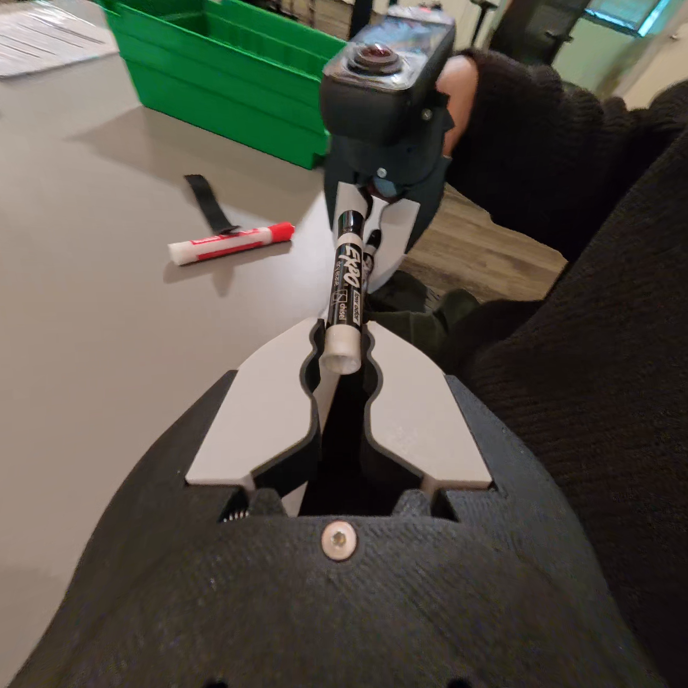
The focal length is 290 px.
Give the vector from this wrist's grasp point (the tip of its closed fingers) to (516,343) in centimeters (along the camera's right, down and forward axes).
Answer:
(12.9, 0.8, 6.8)

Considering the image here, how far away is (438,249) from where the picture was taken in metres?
1.60

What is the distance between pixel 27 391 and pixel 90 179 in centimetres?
24.6

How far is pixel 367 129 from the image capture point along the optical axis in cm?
13.3

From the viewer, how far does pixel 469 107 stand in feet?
0.74

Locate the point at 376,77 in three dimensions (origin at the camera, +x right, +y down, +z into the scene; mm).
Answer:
(14, -113, 122)

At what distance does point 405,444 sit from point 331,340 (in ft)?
0.22

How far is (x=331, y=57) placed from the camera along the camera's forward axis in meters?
0.46

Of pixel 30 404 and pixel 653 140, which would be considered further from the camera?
pixel 653 140

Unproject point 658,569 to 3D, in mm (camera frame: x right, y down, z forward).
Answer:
(150, 108, 138)

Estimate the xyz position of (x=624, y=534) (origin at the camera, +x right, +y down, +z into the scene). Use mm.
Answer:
(144, 98, 149)

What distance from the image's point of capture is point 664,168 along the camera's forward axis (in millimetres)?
170

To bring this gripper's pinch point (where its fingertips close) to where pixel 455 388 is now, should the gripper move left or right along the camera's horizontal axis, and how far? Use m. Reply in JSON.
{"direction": "right", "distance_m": 0.036}

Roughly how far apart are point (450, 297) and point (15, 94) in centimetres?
62.2

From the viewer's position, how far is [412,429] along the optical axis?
0.248 ft

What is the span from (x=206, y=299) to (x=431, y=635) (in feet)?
0.86

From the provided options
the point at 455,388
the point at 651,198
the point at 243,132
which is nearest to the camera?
the point at 455,388

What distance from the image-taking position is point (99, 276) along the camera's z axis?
0.24 m

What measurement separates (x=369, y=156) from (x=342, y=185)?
0.03m

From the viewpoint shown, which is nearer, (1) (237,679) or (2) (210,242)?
(1) (237,679)

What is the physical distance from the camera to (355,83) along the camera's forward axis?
12.2 cm

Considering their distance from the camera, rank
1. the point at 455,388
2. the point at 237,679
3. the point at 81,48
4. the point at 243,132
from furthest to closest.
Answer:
the point at 81,48
the point at 243,132
the point at 455,388
the point at 237,679

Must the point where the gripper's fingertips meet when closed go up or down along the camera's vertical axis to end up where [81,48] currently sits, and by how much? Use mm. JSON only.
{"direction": "up", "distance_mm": 472}

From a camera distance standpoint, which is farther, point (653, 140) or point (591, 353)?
point (653, 140)

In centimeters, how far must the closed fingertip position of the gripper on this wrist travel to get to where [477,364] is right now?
14.3

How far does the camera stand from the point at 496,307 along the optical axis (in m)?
0.33

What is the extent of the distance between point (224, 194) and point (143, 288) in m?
0.16
